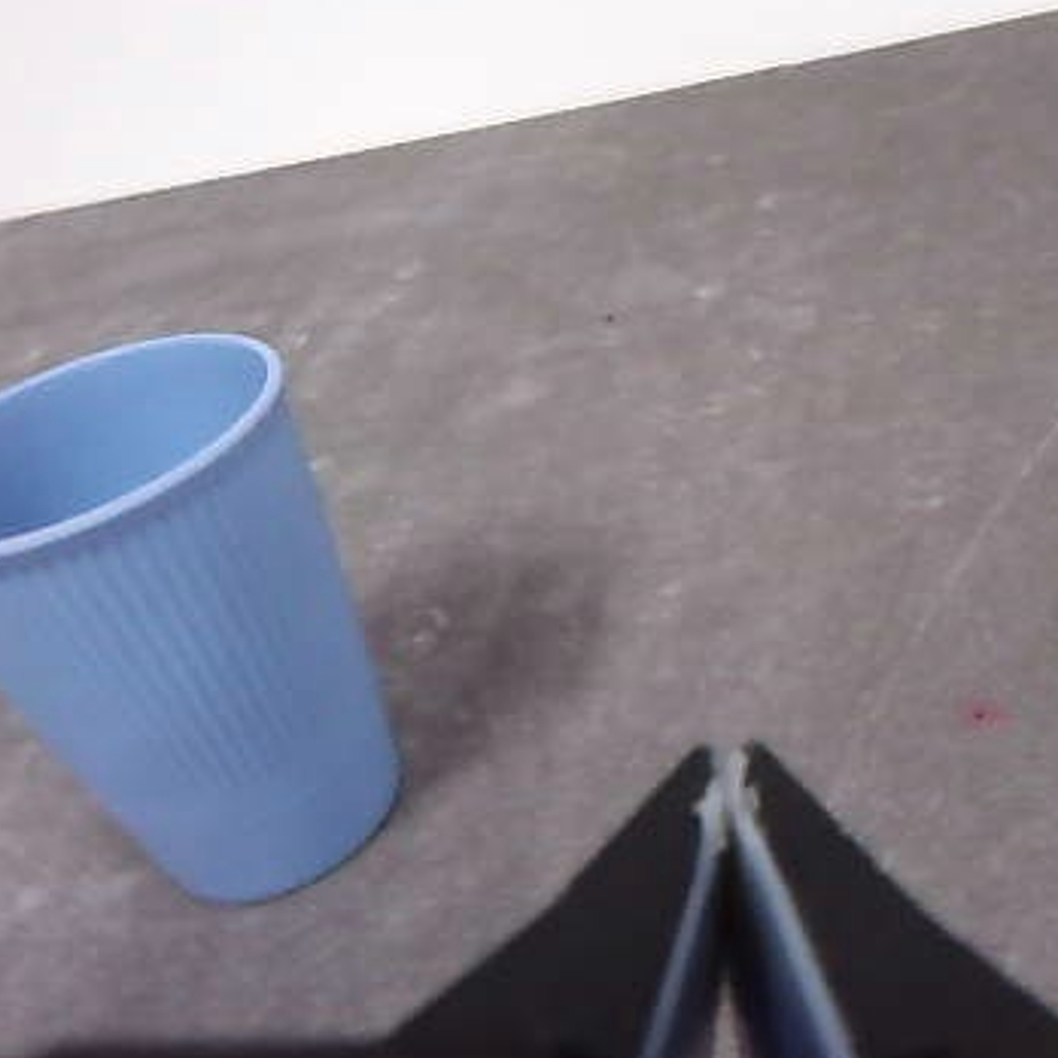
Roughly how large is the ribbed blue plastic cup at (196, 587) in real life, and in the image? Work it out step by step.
Real span ≈ 12.2 cm
Opposite edges: (16, 386), (389, 804)
Apparent span = sqrt((389 - 16)^2 + (804 - 386)^2) = 560 px
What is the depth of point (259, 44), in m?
0.746
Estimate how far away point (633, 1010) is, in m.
0.083
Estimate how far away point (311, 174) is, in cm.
75.0
